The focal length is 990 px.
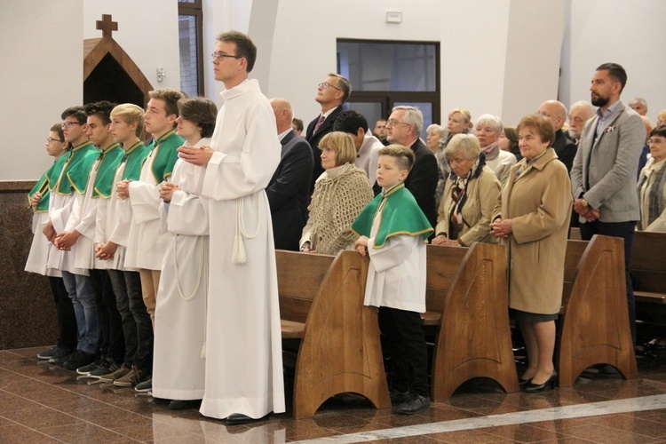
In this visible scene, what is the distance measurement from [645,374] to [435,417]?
1.74m

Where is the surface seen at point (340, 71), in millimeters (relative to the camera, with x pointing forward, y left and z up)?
(14469, -111, 2210)

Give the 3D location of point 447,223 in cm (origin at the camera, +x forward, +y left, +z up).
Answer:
(580, -67, -1)

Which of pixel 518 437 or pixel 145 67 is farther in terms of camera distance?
pixel 145 67

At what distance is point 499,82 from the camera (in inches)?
342

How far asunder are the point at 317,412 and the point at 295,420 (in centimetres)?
21

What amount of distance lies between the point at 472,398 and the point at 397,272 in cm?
87

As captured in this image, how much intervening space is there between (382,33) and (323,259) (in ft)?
31.7

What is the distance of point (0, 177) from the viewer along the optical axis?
7164 millimetres

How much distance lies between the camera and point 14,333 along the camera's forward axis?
23.2 feet

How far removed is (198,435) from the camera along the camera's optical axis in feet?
14.6

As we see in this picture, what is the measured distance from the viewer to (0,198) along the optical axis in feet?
23.0

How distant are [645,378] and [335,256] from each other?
6.60 ft

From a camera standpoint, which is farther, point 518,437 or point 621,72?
point 621,72

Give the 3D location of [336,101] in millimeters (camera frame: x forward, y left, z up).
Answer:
(6480, -26, 791)

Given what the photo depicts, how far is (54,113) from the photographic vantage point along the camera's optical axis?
7.32 m

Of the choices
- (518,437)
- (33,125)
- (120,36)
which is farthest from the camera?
(120,36)

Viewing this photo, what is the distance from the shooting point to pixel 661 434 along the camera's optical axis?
4328 mm

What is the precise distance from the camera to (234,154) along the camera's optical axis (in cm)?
480

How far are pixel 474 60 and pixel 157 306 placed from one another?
475 centimetres

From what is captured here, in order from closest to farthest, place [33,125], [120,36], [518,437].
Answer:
1. [518,437]
2. [33,125]
3. [120,36]

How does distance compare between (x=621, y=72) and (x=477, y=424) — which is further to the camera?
(x=621, y=72)

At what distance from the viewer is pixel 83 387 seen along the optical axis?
568 cm
